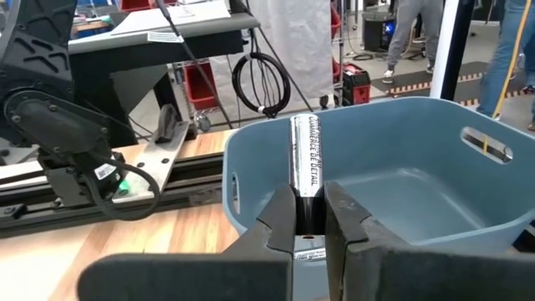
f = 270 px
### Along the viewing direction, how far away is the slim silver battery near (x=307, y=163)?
107 millimeters.

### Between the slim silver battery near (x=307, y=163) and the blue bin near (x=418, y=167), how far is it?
213 millimeters.

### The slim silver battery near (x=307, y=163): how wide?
13 millimeters.

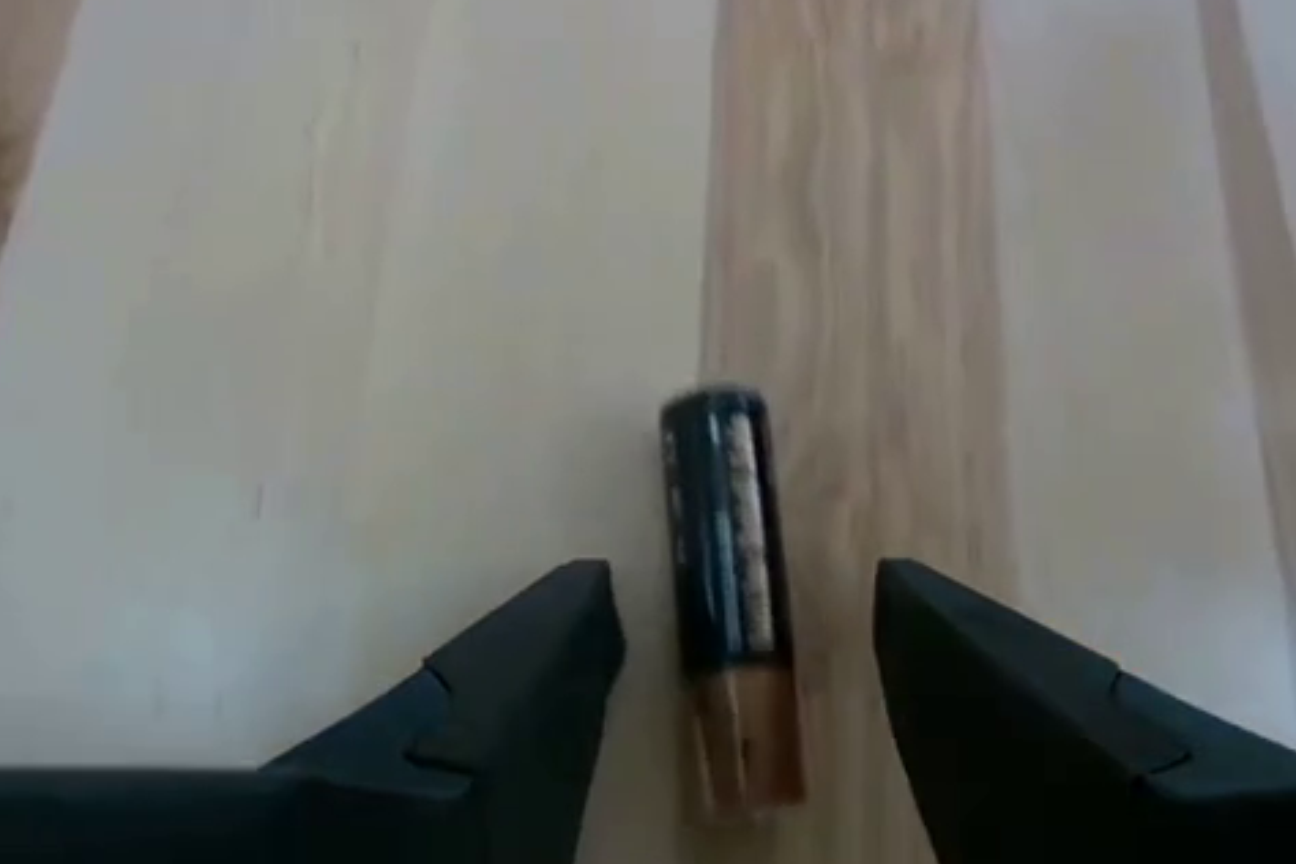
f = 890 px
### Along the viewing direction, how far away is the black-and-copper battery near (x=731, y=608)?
99 millimeters.

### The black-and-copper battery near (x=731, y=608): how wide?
12 millimeters.

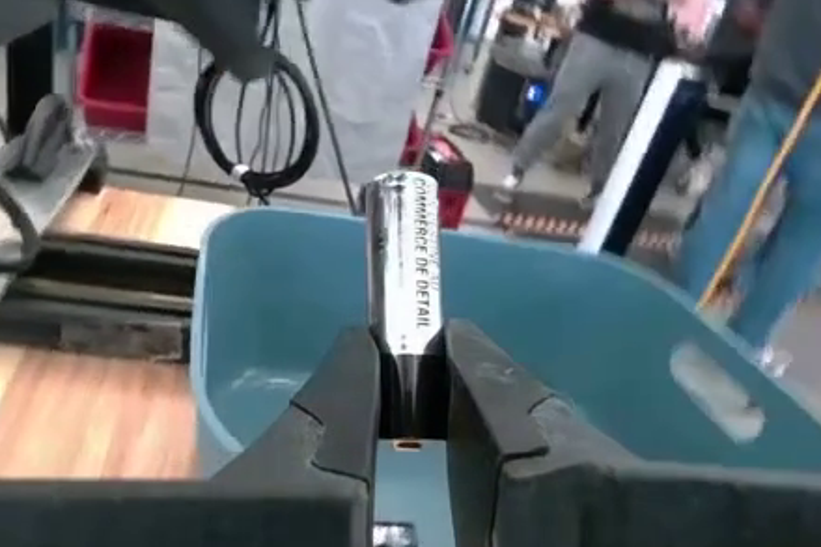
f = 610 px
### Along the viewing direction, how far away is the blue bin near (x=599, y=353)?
283 millimeters.

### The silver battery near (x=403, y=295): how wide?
13 millimeters.

